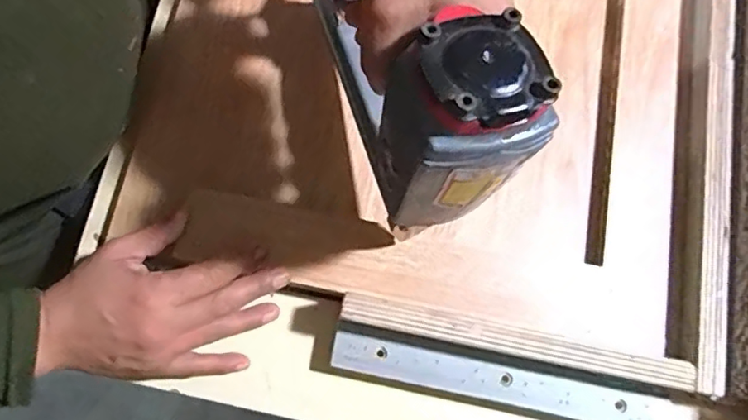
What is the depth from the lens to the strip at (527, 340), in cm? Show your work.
Edge pixels: (342, 304), (699, 380)
Real size parallel to the image plane ≈ 23.5 cm
Apparent size = √((699 − 342)² + (380 − 304)²) = 365 px
Focal length ≈ 570 px
Depth = focal length × real size ÷ apparent size = 570 × 23.5 ÷ 365 = 36.7 cm
